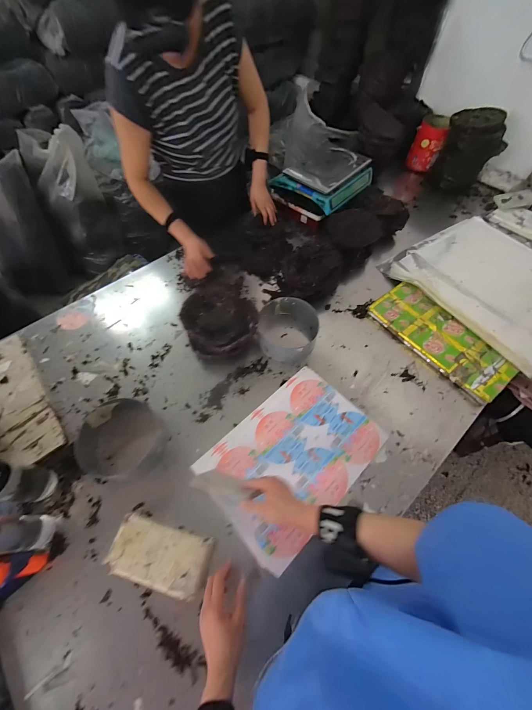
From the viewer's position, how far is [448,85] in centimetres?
130.5

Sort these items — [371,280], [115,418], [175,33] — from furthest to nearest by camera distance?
[371,280], [115,418], [175,33]

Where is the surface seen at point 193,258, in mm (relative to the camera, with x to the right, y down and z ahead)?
(-248, -331, 910)

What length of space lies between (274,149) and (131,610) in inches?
95.41

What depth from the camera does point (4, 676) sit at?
50.9cm

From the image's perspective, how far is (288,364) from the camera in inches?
33.62

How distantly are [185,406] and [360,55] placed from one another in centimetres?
201.4

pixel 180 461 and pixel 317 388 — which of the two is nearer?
pixel 180 461

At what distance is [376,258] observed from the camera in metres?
1.286

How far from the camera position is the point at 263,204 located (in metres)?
1.064

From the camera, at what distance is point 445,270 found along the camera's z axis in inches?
51.46

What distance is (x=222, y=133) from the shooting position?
33.21 inches

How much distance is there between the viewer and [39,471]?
640mm

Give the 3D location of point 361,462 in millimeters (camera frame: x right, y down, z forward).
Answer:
(248, 280, 694)

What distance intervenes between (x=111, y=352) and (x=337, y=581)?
2.780 ft

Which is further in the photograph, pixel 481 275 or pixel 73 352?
pixel 481 275

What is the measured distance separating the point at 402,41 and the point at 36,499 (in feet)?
7.388

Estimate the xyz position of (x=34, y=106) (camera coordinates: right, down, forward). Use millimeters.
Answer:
(-1358, -1457, 1563)

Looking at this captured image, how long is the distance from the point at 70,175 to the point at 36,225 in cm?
40.0

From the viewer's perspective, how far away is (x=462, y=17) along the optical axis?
1.162m

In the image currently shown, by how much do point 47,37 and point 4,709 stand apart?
2.641 m

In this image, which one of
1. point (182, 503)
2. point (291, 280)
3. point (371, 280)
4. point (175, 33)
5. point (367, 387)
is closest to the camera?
point (175, 33)

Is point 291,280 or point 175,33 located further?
point 291,280
